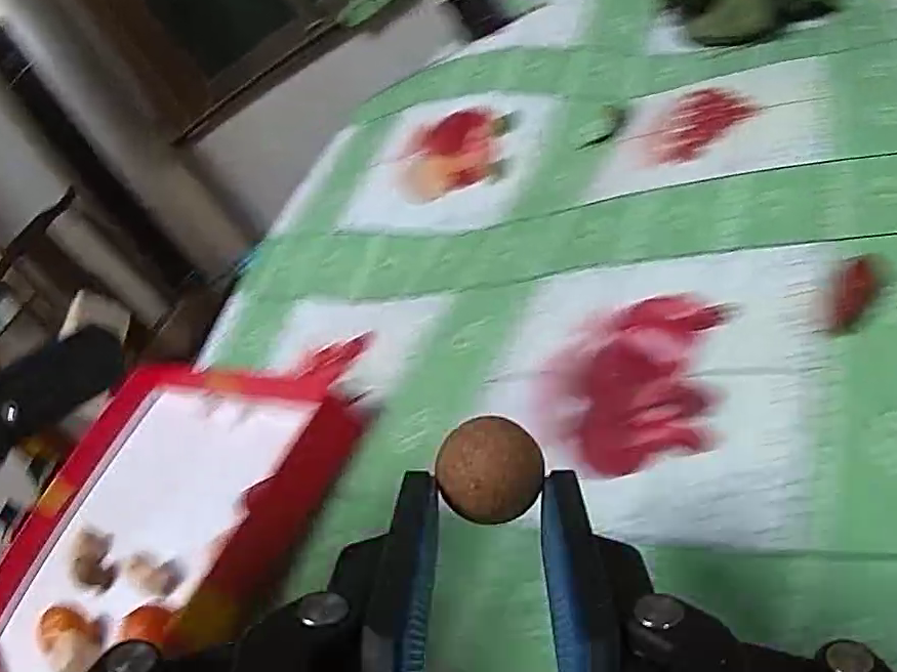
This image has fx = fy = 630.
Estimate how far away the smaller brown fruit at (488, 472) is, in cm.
12.1
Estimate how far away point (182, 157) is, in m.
1.963
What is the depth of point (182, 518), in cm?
31.2
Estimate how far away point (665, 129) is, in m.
0.361
